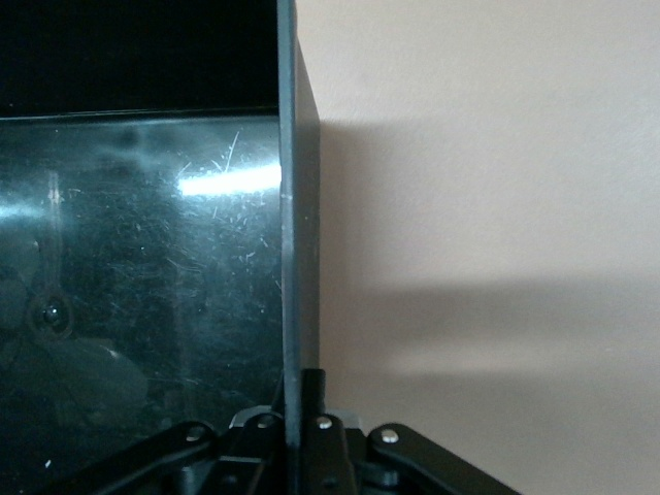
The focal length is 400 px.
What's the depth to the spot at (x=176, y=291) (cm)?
21.9 centimetres
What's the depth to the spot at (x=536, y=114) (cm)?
21.0 centimetres
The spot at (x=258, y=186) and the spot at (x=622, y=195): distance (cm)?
19.0 centimetres
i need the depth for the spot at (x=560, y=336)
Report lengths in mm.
211 millimetres
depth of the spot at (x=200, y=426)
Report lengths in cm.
11.5 centimetres
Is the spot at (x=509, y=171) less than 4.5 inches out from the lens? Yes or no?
no
